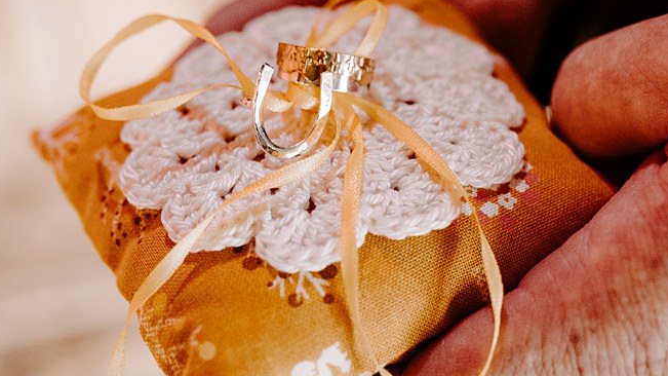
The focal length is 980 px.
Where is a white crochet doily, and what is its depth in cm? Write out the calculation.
Pixel: (312, 203)
Edge pixels: (118, 179), (521, 111)
Span in the image = √((521 - 118)² + (179 - 111)²) = 409 px
Actual span ≈ 9.0 cm
Depth = focal length · actual span / span in the image = 980 · 9.0 / 409 = 21.6 cm
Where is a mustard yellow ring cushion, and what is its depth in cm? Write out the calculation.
Pixel: (317, 325)
Edge pixels: (95, 374), (608, 193)
Span in the image = √((608 - 95)² + (374 - 193)²) = 544 px
Actual span ≈ 11.0 cm
Depth = focal length · actual span / span in the image = 980 · 11.0 / 544 = 19.8 cm
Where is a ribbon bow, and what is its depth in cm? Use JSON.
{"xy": [273, 180], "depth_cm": 19.8}
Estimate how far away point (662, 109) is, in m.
0.20
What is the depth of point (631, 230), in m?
0.19
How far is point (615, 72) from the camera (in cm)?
21.6
